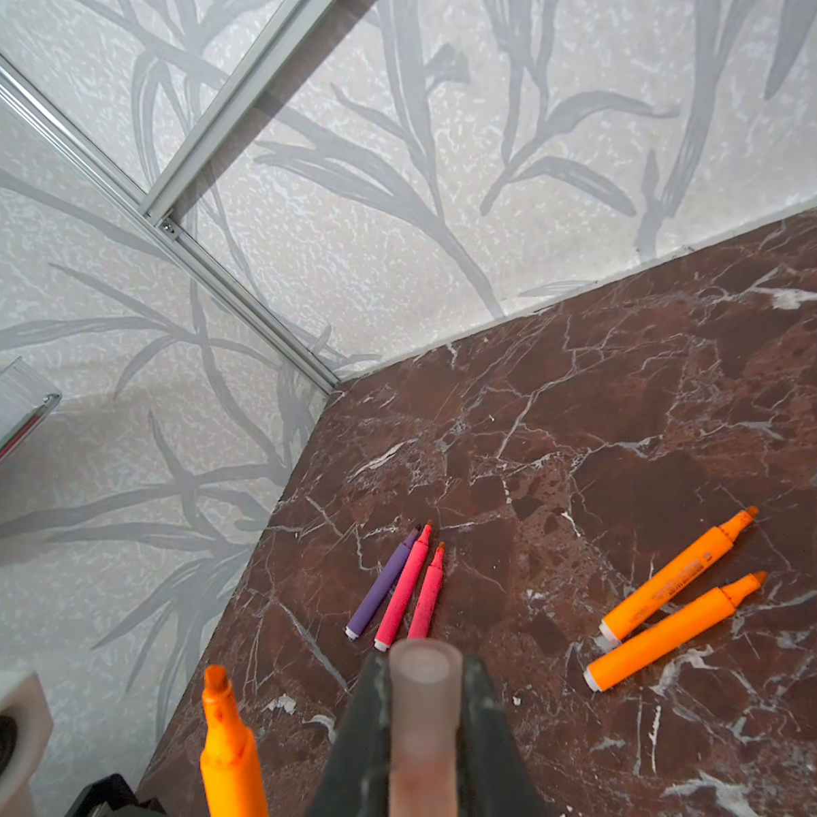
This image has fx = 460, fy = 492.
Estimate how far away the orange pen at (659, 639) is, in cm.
27.1
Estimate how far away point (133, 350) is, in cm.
68.6
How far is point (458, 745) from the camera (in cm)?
8.0
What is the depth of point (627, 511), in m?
0.36
